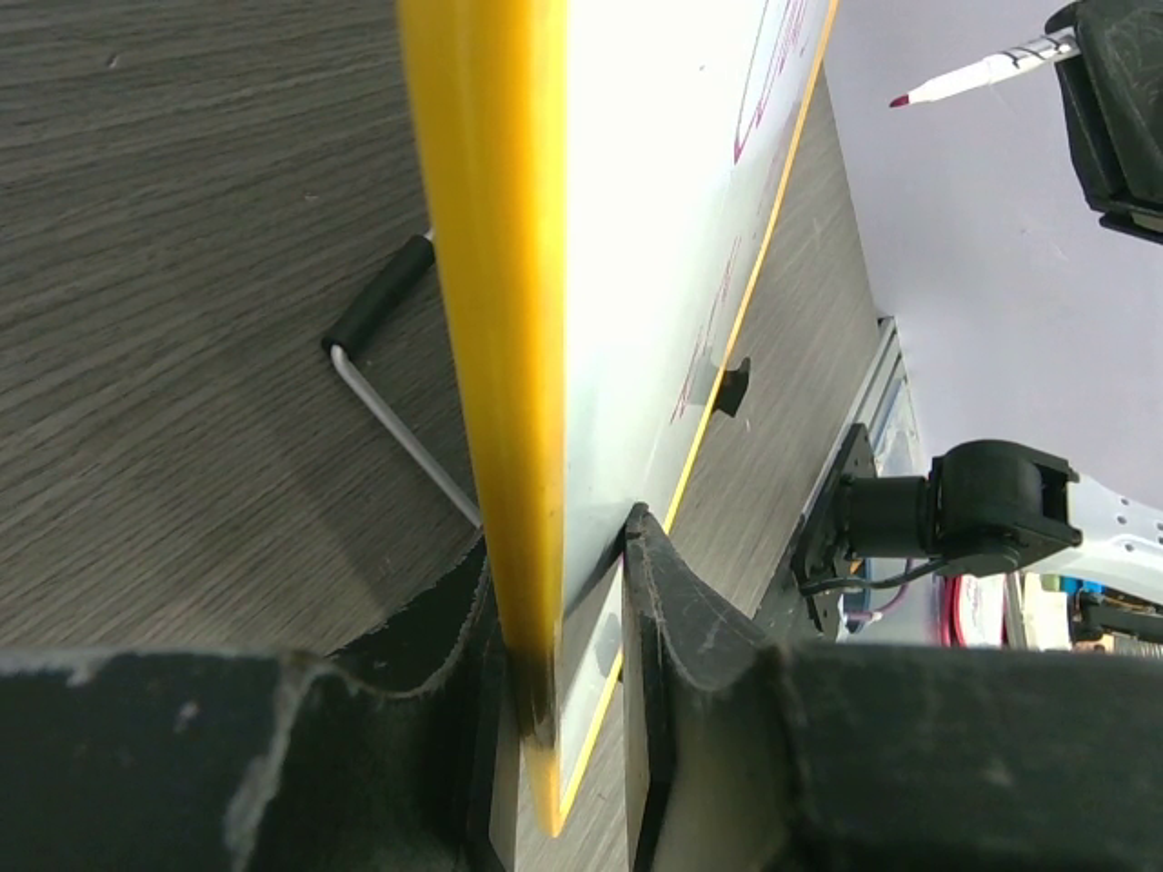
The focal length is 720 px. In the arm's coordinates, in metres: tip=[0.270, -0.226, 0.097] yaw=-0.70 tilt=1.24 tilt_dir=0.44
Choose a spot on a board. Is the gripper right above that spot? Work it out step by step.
Board: pixel (531, 140)
Going straight down, the gripper lands at: (332, 533)
Error right in the image ≈ -0.083 m (measured in the arm's xy plane; from this camera angle, the point appears right of the landing spot)
Error up in the image ≈ 0.022 m
Image right, in the arm's axes = (cos(yaw), sin(yaw)) = (cos(-0.70), sin(-0.70)) = (0.765, -0.644)
Image up, in the arm's axes = (-sin(yaw), cos(yaw)) = (0.644, 0.765)
Move = error right × image right + error up × image up = -0.083 × (0.765, -0.644) + 0.022 × (0.644, 0.765) = (-0.049, 0.070) m
New position = tip + move = (0.270, -0.226) + (-0.049, 0.070) = (0.221, -0.156) m
Length of the move = √((-0.049)² + 0.070²) = 0.085 m
Lined up (within 0.02 m)? 0.085 ≥ 0.02, so no
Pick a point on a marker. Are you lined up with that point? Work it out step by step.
Marker: pixel (1047, 49)
Going straight down, the gripper lands at: (332, 533)
Error right in the image ≈ 0.171 m
Error up in the image ≈ 0.176 m
Image right, in the arm's axes = (cos(yaw), sin(yaw)) = (cos(-0.70), sin(-0.70)) = (0.765, -0.644)
Image up, in the arm's axes = (-sin(yaw), cos(yaw)) = (0.644, 0.765)
Move = error right × image right + error up × image up = 0.171 × (0.765, -0.644) + 0.176 × (0.644, 0.765) = (0.244, 0.025) m
New position = tip + move = (0.270, -0.226) + (0.244, 0.025) = (0.514, -0.201) m
Length of the move = √(0.244² + 0.025²) = 0.245 m
Lined up (within 0.02 m)? 0.245 ≥ 0.02, so no
